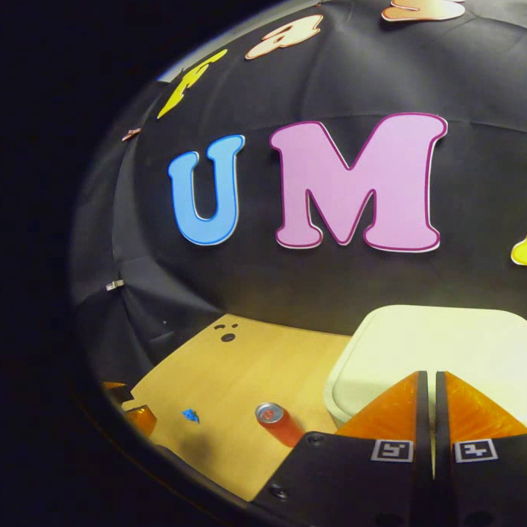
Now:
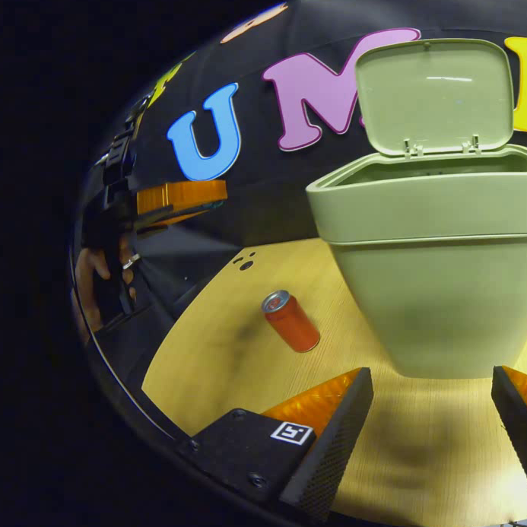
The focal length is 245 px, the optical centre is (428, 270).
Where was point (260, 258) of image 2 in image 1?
[242, 333]
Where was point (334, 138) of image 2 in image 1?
[334, 246]
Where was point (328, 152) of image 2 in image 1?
[325, 258]
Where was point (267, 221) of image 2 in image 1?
[253, 301]
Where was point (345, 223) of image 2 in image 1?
hidden
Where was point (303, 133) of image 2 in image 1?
[302, 232]
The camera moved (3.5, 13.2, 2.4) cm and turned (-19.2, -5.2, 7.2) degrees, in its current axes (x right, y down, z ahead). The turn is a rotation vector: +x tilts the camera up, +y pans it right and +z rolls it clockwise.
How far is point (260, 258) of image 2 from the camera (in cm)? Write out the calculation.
Match in image 1: (242, 333)
Lens distortion: too large to triangulate
Depth ≈ 67.3 cm
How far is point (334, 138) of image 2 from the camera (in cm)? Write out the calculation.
Match in image 1: (334, 246)
Lens distortion: too large to triangulate
Depth ≈ 42.9 cm
